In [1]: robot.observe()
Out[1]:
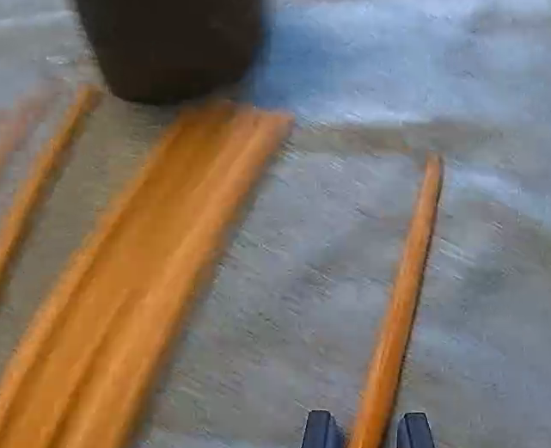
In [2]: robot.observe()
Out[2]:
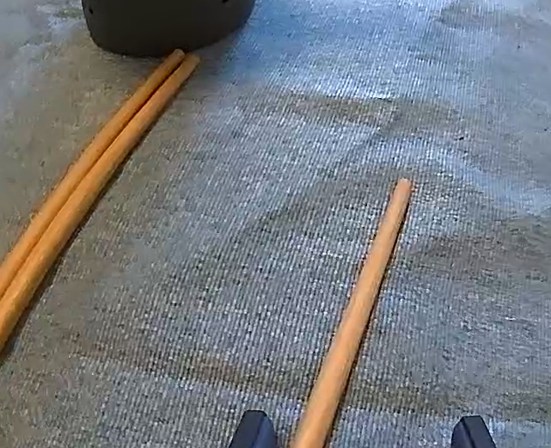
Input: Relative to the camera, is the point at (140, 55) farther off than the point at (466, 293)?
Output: Yes.
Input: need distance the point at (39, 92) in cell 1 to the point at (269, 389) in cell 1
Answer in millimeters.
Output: 170
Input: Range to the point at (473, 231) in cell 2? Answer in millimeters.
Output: 155
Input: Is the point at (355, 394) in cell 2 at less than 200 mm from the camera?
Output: Yes.
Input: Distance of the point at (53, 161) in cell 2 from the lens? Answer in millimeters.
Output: 172
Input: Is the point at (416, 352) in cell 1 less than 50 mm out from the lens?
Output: No.
